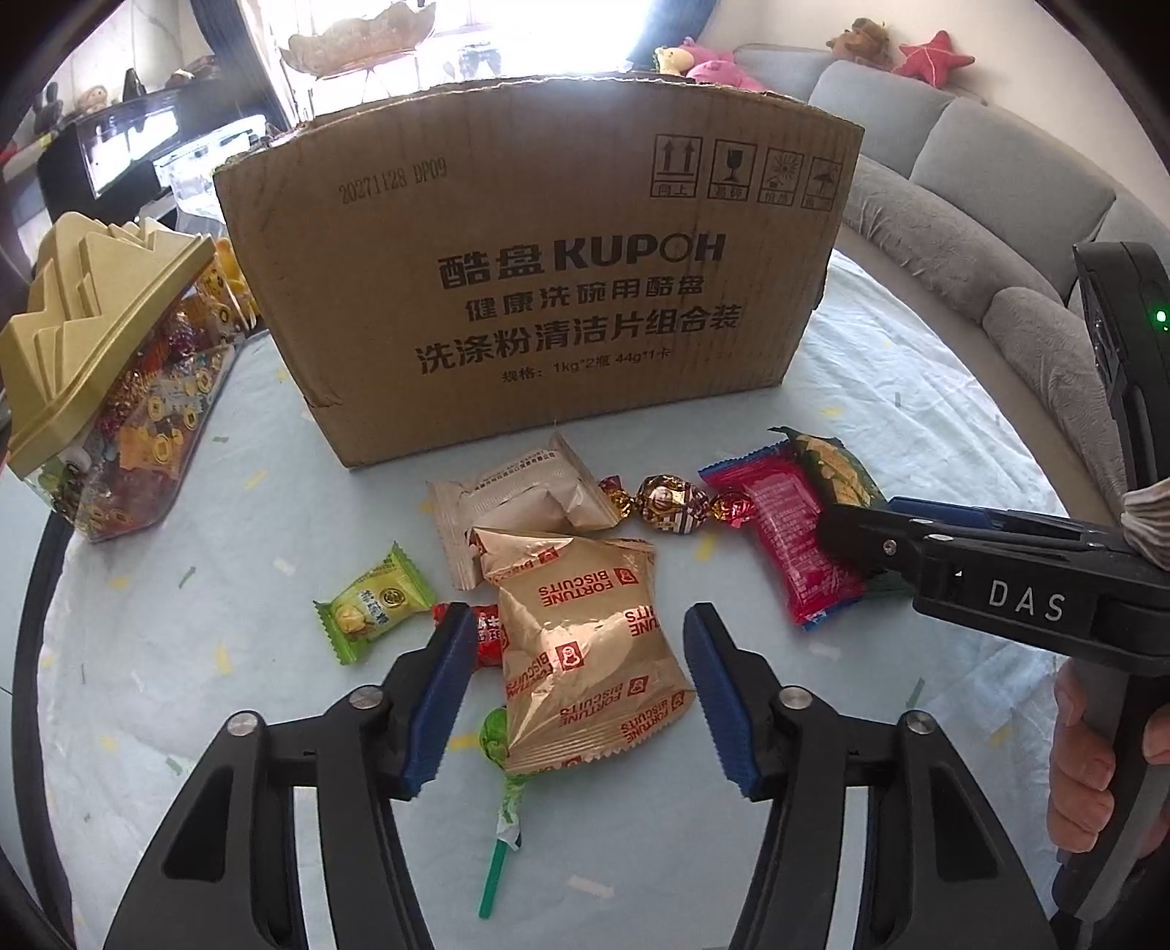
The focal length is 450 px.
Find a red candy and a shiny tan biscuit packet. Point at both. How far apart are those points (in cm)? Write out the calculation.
Red candy: at (489, 655), depth ≈ 13.8 cm
Shiny tan biscuit packet: at (594, 681), depth ≈ 10.5 cm
Offset across the image ≈ 3.3 cm
Depth offset = 13.8 - 10.5 = 3.3 cm
Distance = √(offset across the image² + depth offset²) = √(3.3² + 3.3²) = 4.7 cm
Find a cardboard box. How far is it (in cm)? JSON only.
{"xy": [477, 259], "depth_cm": 12.8}
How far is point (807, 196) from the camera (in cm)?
12.7
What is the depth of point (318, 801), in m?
0.05
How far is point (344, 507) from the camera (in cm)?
18.3
